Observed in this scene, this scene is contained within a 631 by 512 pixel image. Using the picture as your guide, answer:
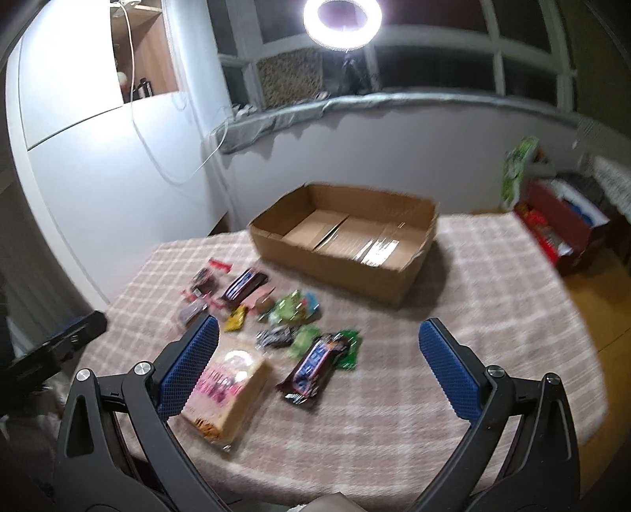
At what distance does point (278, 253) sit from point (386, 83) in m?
1.37

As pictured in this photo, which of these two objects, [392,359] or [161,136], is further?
[161,136]

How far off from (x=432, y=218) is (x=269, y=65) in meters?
1.37

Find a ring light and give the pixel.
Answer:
[342, 17]

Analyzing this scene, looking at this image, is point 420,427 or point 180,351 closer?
point 180,351

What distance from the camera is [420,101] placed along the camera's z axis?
2.017ft

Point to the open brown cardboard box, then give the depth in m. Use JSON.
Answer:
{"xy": [398, 275], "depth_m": 0.239}

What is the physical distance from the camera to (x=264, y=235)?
0.34 m

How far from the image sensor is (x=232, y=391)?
187mm

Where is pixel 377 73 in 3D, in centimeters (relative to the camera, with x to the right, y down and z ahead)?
(36.2, -104.2, 114.0)

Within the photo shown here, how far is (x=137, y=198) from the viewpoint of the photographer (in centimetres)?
49.3

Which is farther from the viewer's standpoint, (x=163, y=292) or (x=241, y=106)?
(x=241, y=106)

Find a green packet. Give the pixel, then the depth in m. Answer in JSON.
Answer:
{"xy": [352, 352], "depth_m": 0.233}

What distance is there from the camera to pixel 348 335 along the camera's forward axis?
0.811 ft

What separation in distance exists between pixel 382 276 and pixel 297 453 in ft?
0.65

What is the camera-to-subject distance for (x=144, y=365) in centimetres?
6.1

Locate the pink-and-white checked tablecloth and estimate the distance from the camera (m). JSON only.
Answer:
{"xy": [473, 284], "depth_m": 0.270}

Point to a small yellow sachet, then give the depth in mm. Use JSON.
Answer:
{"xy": [236, 319], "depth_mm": 297}

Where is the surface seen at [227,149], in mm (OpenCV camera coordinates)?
(-321, -358, 782)

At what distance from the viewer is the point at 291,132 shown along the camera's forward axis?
73.8cm

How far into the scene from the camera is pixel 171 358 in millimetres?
70

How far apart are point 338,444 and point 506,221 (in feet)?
1.44
